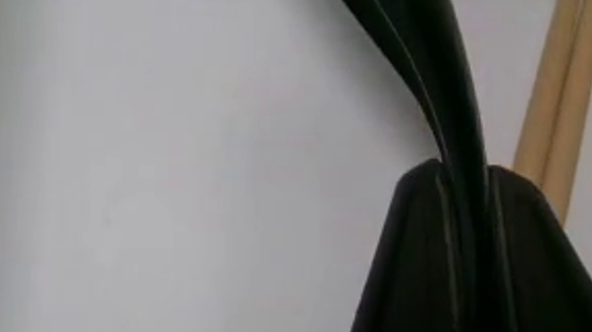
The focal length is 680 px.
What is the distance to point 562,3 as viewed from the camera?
0.152m

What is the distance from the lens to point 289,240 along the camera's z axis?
14.0 cm

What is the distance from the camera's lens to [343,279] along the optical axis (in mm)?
137

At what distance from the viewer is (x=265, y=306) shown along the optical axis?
137 millimetres

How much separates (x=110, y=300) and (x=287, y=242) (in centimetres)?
3.7

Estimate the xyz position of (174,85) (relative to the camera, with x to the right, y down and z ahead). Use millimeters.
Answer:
(-26, -17, 156)

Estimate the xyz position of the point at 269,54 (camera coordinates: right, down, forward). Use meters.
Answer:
(-0.005, -0.025, 0.156)

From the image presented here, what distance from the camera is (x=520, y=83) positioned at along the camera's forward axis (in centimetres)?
15.0

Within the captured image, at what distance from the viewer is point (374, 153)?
146mm

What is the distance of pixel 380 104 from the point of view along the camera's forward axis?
0.150 metres

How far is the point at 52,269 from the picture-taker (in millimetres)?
147

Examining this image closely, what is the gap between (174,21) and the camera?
0.161 m

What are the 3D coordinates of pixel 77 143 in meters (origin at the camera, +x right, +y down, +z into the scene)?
(-0.045, -0.004, 0.154)

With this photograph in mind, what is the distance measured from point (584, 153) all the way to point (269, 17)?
0.078m

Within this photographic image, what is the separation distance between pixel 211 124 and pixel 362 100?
33 mm

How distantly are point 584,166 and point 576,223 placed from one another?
0.014 meters

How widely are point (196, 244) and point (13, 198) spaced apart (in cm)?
4.0
